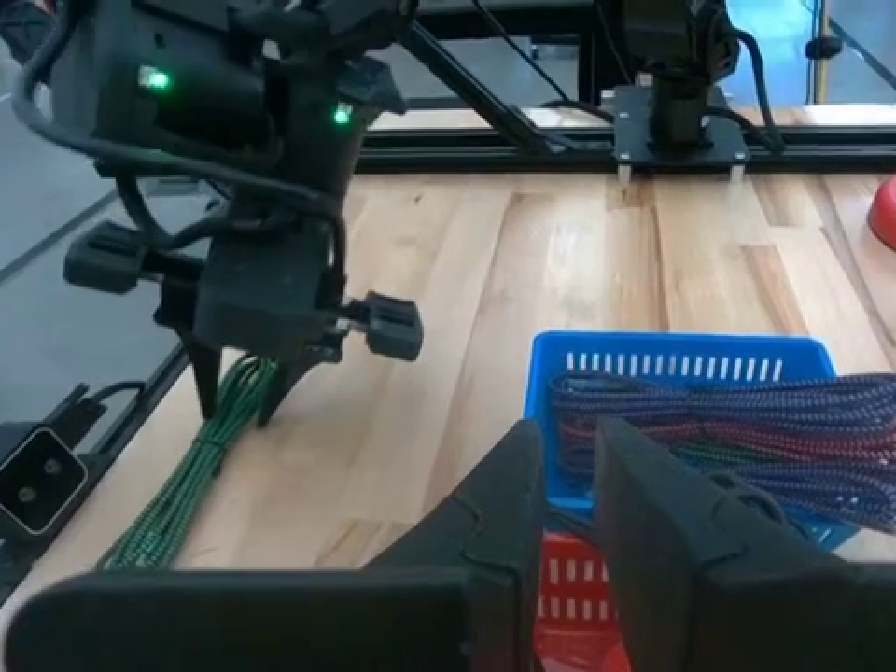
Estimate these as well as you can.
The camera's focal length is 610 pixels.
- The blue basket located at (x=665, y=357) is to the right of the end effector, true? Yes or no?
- Yes
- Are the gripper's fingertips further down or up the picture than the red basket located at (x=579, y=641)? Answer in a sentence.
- In the picture, the gripper's fingertips appear further up.
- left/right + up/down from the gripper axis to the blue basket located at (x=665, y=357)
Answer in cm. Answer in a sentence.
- In the gripper's frame, pointing the fingers straight at the blue basket located at (x=665, y=357) calls for a shift of 7.3 centimeters right and 7.1 centimeters down.
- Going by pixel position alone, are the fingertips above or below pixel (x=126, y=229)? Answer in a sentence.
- In the picture, the fingertips are below pixel (x=126, y=229).
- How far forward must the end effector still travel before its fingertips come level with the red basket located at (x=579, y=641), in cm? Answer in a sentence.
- The axial distance from the jaws to the red basket located at (x=579, y=641) is 10.0 centimeters.
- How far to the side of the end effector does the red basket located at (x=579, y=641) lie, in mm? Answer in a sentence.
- The off-center distance of the red basket located at (x=579, y=641) from the gripper centerline is 17 millimeters right.
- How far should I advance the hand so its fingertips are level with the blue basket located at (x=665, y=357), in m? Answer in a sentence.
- The forward distance from the fingertips along the approach axis to the blue basket located at (x=665, y=357) is 0.217 meters.
